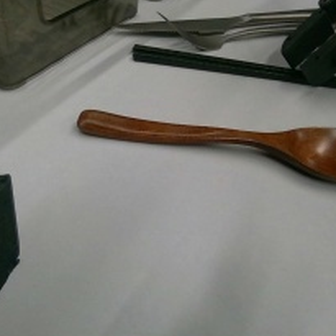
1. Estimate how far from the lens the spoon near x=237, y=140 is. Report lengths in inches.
roughly 8.2 in
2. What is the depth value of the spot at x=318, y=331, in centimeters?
roughly 15.0 cm
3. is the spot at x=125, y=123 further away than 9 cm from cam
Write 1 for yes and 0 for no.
1
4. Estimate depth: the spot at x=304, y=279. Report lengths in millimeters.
roughly 165 mm
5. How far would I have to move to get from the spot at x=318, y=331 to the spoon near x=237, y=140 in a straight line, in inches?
roughly 4.1 in
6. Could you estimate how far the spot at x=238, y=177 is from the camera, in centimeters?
roughly 20.1 cm
